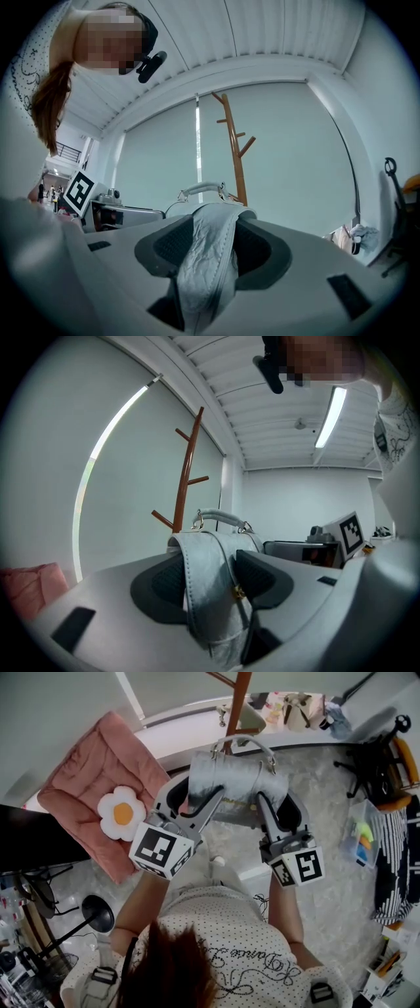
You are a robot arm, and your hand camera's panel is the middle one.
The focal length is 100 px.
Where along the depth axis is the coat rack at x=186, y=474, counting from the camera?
That's 0.363m.
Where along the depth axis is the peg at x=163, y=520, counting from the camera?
That's 0.308m.
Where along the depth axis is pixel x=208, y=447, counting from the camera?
That's 1.476m.
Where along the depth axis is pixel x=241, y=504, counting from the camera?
That's 2.470m.
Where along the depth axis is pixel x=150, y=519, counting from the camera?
That's 0.669m.
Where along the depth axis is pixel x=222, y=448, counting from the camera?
That's 1.791m.
